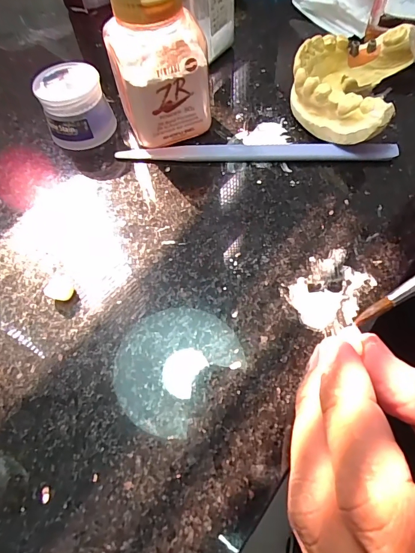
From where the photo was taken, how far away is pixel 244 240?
0.159 metres

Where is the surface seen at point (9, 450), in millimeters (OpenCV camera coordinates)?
(-66, 58, 121)

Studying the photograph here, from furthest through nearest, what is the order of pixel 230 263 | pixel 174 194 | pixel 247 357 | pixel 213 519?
pixel 174 194, pixel 230 263, pixel 247 357, pixel 213 519

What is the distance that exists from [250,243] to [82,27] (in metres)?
0.244

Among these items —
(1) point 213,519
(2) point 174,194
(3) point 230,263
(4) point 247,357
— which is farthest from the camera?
(2) point 174,194

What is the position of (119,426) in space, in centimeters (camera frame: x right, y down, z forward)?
(-3.0, 5.1, 12.3)

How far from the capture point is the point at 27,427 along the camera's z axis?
124 millimetres

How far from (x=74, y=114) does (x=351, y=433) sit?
0.182m

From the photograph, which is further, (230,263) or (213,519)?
(230,263)

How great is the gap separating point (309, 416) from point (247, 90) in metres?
0.186

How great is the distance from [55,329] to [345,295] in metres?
0.115

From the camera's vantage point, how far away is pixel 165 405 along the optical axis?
0.126 m

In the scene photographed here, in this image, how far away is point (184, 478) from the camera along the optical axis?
0.114m

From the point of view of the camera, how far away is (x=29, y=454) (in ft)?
0.393

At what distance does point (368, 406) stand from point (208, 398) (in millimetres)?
54

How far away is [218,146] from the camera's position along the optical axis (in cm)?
18.5

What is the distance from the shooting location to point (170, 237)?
0.163m

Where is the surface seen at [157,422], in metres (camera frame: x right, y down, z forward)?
(-0.017, 0.050, 0.123)

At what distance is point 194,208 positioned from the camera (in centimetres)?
17.1

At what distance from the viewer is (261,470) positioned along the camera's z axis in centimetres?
11.4

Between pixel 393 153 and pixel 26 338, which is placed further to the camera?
pixel 393 153

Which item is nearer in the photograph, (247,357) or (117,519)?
(117,519)

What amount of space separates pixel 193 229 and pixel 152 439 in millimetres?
88
